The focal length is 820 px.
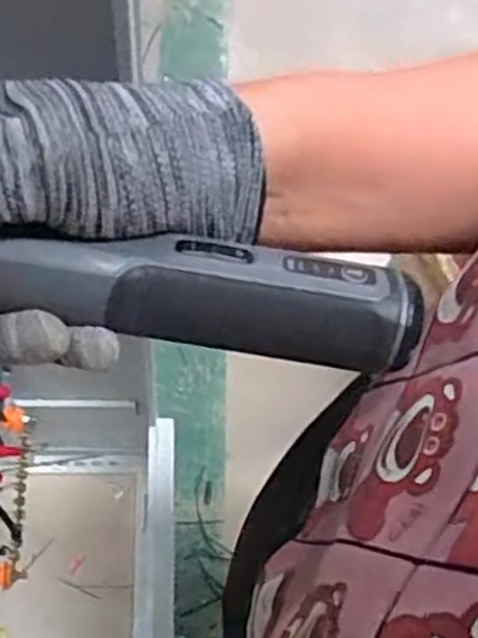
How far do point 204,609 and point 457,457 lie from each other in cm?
111.7

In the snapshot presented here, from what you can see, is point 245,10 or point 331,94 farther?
point 245,10

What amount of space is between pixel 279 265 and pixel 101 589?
1135 mm

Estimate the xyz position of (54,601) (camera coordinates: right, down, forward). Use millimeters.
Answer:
(-291, 445, 1246)

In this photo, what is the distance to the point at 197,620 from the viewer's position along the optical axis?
1258 millimetres

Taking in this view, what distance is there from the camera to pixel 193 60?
5.907 ft

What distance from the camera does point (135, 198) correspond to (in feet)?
0.806

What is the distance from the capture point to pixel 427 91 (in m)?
0.318

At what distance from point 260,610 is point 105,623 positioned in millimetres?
1039

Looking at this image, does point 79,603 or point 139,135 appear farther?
point 79,603

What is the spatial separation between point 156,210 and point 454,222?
0.130 metres

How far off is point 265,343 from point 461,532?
0.089 m

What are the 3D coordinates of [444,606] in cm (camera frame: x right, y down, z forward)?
(5.3, 7.3, 20.4)

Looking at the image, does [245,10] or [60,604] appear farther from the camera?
[245,10]

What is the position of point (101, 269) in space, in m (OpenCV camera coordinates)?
(-0.042, -0.015, 0.253)

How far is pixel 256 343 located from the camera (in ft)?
0.891

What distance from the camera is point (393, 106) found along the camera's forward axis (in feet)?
1.002

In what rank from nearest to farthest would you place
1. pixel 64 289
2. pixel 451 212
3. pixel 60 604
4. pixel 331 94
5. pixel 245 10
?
1. pixel 64 289
2. pixel 331 94
3. pixel 451 212
4. pixel 60 604
5. pixel 245 10

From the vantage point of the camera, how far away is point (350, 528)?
0.870 feet

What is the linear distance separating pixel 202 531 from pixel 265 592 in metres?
1.034

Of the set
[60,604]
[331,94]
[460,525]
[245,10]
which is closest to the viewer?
[460,525]

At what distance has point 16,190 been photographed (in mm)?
232

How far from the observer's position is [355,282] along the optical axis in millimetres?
267
